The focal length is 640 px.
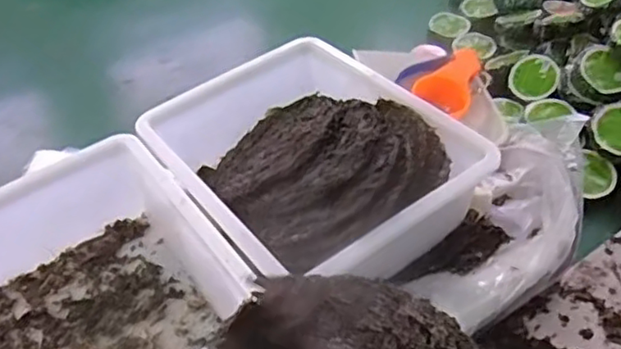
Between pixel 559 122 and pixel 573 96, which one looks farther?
pixel 573 96

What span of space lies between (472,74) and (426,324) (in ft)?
1.942

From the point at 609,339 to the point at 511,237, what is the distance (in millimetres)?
231

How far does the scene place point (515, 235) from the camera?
738mm

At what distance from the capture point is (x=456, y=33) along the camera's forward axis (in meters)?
2.647

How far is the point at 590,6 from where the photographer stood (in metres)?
2.325

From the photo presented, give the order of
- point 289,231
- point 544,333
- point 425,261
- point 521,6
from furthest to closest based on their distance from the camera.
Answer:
point 521,6
point 544,333
point 425,261
point 289,231

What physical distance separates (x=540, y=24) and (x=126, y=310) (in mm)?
2157

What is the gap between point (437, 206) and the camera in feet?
2.151

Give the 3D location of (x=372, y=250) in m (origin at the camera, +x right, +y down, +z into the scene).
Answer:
(0.060, 0.073, 0.618)

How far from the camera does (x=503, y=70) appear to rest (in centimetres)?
242.6

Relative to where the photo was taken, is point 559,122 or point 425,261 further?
point 559,122

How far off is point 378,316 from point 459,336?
54 mm

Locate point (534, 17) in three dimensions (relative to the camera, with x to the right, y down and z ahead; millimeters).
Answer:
(876, -614, 2470)

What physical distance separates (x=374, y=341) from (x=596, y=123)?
1752 millimetres

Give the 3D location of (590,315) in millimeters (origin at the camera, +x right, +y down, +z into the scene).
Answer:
(375, 190, 854)

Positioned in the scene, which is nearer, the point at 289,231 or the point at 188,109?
the point at 289,231

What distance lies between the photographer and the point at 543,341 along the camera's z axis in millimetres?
832

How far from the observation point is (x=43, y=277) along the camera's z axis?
0.767m

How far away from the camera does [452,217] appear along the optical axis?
2.356 feet

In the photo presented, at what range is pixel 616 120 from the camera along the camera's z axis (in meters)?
1.894

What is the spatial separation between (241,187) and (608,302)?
20.75 inches

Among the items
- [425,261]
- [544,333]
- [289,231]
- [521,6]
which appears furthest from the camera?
[521,6]
